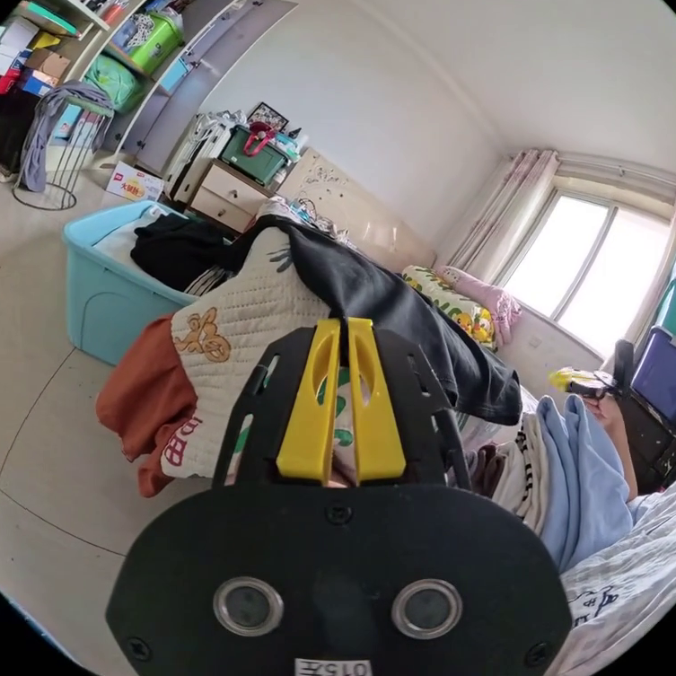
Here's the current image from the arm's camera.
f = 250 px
Compared with the surface at x=366, y=146, is the surface at x=539, y=365 closer to the camera? yes
From the camera, how far is the surface at x=481, y=150? Give it in meters. A rough figure will do. Reply in plain English. Roughly 2.8 m from the viewpoint.
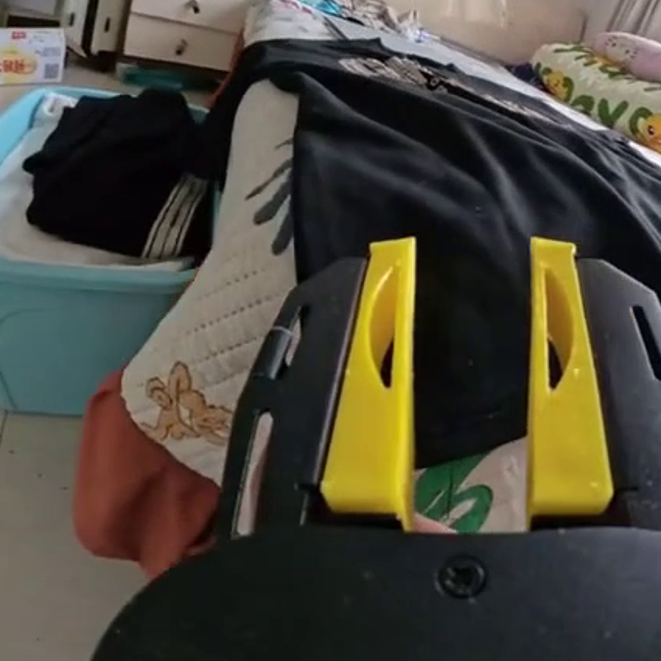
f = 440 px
Compared with the surface at x=526, y=223, is the surface at x=598, y=112 closer to the camera? no
From the camera, how far is the surface at x=411, y=6? Give it in meters. A rough figure will do. Reply in plain English. Roughly 2.3 m from the viewpoint.
